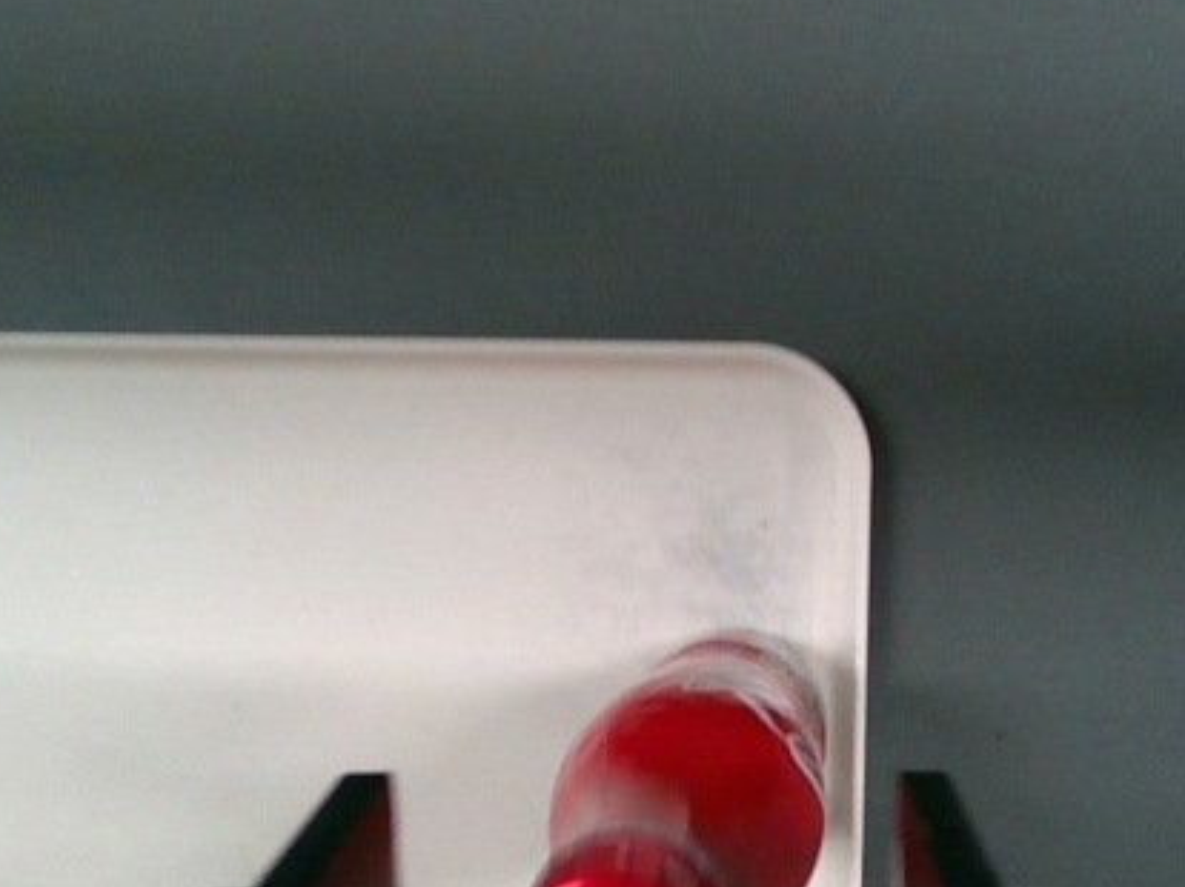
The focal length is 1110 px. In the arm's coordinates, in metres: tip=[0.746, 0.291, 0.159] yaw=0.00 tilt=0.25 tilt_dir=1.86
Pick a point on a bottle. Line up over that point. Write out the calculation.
Bottle: at (674, 842)
Where the gripper would land: (668, 755)
Error right in the picture ≈ 0.004 m
Error up in the picture ≈ -0.008 m
Picture right, in the arm's axes = (cos(yaw), sin(yaw)) = (cos(0.00), sin(0.00)) = (1.000, 0.000)
Picture up, in the arm's axes = (-sin(yaw), cos(yaw)) = (0.000, 1.000)
Move = error right × picture right + error up × picture up = 0.004 × (1.000, 0.000) + (-0.008) × (0.000, 1.000) = (0.004, -0.008) m
Goal = tip + move = (0.746, 0.291) + (0.004, -0.008) = (0.750, 0.283) m
Length of the move = √(0.004² + (-0.008)²) = 0.009 m
Lined up already (within 0.02 m)? 0.009 < 0.02, so yes
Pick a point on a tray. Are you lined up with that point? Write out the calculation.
Tray: at (204, 610)
Where the gripper would land: (668, 755)
Error right in the picture ≈ -0.152 m
Error up in the picture ≈ 0.023 m
Picture right, in the arm's axes = (cos(yaw), sin(yaw)) = (cos(0.00), sin(0.00)) = (1.000, 0.000)
Picture up, in the arm's axes = (-sin(yaw), cos(yaw)) = (0.000, 1.000)
Move = error right × picture right + error up × picture up = -0.152 × (1.000, 0.000) + 0.023 × (0.000, 1.000) = (-0.152, 0.023) m
Goal = tip + move = (0.746, 0.291) + (-0.152, 0.023) = (0.594, 0.314) m
Length of the move = √((-0.152)² + 0.023²) = 0.154 m
Lined up (within 0.02 m)? 0.154 ≥ 0.02, so no
